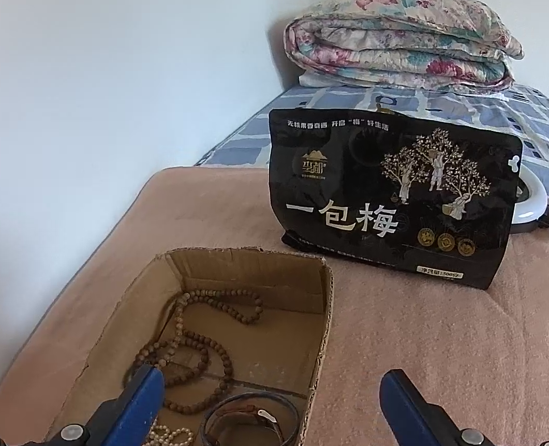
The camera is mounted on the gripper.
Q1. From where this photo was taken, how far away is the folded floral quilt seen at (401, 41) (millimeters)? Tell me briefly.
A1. 795 mm.

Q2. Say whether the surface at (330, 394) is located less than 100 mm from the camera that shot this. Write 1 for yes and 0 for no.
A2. 0

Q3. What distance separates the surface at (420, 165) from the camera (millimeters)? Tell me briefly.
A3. Looks like 249 mm.

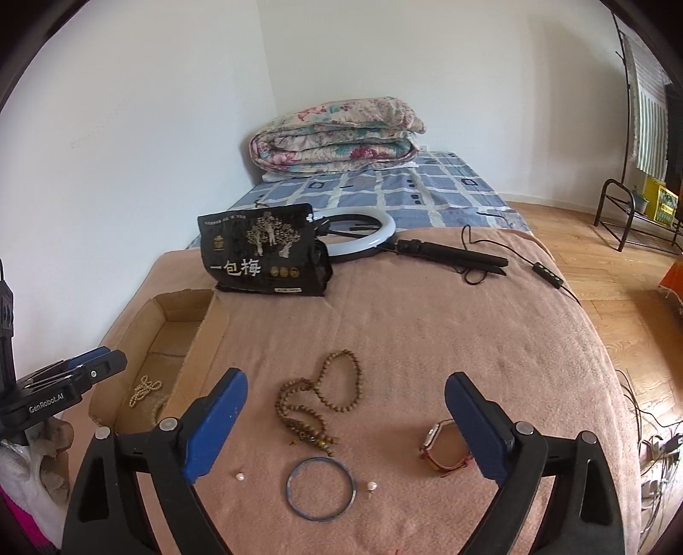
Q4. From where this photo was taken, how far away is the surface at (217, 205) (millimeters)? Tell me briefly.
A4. 875 mm.

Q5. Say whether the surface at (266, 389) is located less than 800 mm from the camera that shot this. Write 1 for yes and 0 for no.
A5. 1

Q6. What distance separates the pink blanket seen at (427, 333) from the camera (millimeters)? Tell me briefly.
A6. Looks like 339 mm.

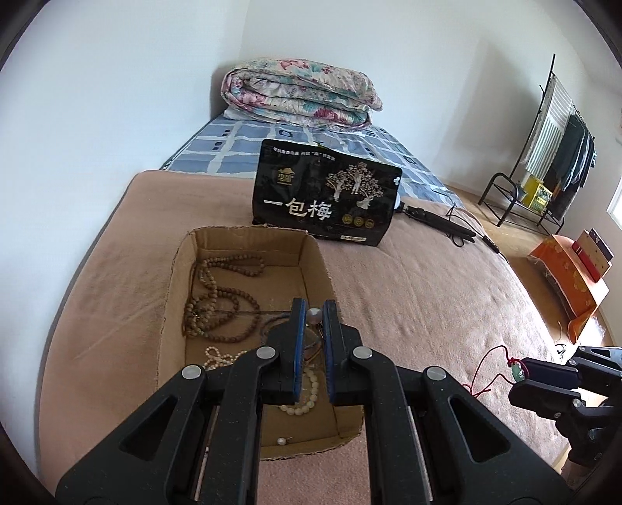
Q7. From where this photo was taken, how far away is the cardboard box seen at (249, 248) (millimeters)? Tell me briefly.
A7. 321 mm.

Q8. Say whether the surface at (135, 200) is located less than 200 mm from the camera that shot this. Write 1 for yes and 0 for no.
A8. 0

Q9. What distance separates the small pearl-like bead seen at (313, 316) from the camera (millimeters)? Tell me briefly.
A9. Looks like 139 mm.

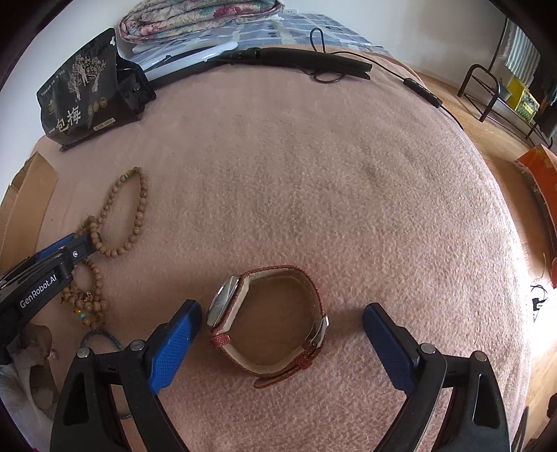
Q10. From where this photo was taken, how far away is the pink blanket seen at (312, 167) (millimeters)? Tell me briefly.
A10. 151 mm.

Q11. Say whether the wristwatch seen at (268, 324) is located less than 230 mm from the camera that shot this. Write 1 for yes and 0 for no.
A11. 1

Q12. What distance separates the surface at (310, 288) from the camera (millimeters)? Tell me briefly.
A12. Looks like 102 mm.

